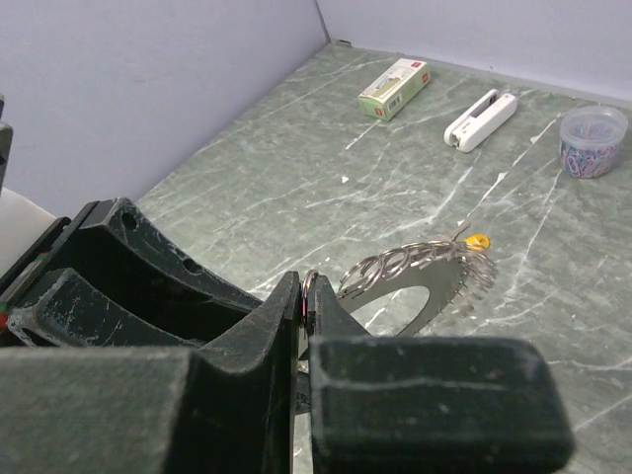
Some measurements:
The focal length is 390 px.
Question: Width of the white stapler seen at (x=490, y=113) greater than 3 cm? Format: JSON
Answer: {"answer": true}

Question: Which would the camera see as farther away: the yellow key seen at (x=479, y=242) or the white stapler seen at (x=490, y=113)? Format: JSON
Answer: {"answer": "white stapler"}

